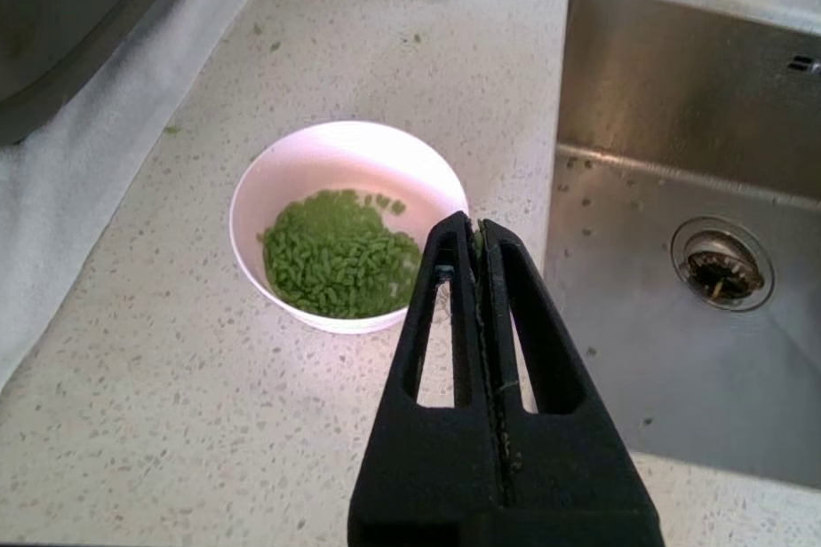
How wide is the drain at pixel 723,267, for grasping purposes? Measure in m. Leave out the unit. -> 0.11
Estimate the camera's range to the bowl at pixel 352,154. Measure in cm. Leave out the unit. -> 31
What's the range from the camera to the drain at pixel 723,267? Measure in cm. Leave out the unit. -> 56
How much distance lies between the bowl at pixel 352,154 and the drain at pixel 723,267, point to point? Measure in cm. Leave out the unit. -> 43
